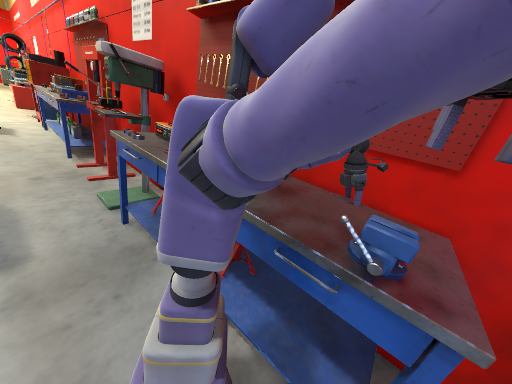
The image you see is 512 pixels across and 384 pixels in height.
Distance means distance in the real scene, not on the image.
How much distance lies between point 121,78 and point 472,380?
3.159 metres

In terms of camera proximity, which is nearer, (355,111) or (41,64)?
(355,111)

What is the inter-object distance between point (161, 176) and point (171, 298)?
87.6 centimetres

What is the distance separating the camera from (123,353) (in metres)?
0.979

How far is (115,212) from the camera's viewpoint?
2.034m

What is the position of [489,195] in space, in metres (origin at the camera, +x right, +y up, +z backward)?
(0.996, -0.015, -0.828)

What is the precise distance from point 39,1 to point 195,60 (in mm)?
7652

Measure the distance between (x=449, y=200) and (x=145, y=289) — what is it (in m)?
1.813

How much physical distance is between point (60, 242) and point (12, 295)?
1.579 feet

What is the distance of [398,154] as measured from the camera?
0.981 metres

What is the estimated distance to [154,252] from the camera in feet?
5.367

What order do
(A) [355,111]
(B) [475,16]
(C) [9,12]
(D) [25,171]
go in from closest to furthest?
(B) [475,16] → (A) [355,111] → (D) [25,171] → (C) [9,12]

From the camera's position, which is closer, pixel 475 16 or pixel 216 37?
pixel 475 16

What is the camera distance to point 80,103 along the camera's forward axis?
292.4 cm

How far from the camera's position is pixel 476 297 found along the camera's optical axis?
90.6 centimetres

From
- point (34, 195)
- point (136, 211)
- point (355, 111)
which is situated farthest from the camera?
point (34, 195)

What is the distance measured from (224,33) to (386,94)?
190.9cm

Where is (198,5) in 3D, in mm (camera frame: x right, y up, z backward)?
(-448, 1453, -1513)

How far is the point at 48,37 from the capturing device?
16.877 ft

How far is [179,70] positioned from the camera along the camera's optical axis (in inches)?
79.12

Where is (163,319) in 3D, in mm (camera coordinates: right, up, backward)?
(-221, -305, -464)

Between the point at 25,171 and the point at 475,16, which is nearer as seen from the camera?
the point at 475,16

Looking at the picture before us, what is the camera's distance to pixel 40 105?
402.1cm
